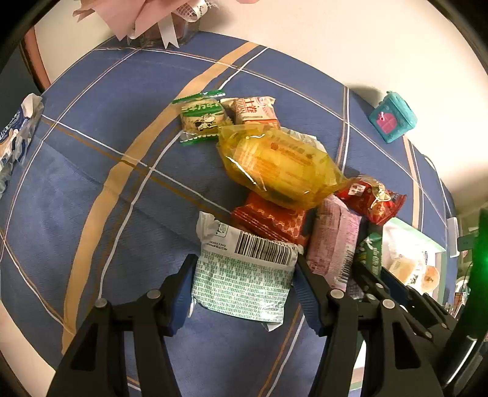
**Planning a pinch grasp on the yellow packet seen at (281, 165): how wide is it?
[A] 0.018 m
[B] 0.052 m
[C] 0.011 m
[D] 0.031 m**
[B]

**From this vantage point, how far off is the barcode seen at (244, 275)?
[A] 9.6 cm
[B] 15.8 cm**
[A]

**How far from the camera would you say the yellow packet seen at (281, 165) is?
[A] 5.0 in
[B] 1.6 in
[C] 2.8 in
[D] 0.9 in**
[A]

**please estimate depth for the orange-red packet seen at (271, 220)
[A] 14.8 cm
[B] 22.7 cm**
[A]

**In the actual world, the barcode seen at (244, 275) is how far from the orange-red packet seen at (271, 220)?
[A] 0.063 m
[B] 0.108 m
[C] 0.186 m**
[A]

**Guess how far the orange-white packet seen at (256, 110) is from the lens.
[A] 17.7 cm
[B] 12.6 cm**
[A]

